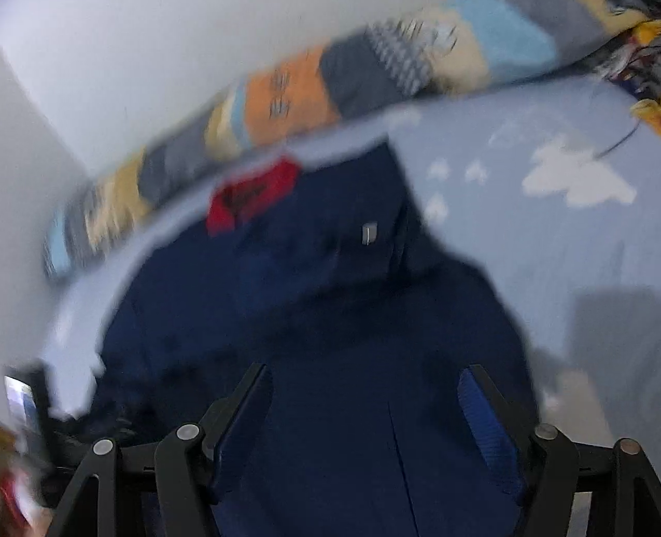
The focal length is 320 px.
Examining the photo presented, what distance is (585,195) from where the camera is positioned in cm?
22.2

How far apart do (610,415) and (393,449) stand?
0.461 feet

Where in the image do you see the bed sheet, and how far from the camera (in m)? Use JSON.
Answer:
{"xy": [615, 250], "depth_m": 0.179}

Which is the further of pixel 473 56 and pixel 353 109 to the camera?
pixel 353 109

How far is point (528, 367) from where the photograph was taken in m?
0.16

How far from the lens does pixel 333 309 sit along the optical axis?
25.5 cm

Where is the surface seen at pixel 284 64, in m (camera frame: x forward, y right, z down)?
(0.538, -0.099, -0.406)

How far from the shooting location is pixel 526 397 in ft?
0.48

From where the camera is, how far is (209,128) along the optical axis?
540 mm

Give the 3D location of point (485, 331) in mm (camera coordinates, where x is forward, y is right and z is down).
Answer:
(180, 96, 39)

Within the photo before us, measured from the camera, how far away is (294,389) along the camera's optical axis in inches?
8.85

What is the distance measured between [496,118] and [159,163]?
0.62 metres

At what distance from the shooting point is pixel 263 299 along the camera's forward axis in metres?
0.30

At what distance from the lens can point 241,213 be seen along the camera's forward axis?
17.06 inches

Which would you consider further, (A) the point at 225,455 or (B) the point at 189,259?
(B) the point at 189,259

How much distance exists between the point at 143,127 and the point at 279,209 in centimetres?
96.5

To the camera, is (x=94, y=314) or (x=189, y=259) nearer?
(x=189, y=259)

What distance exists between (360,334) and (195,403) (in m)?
0.17
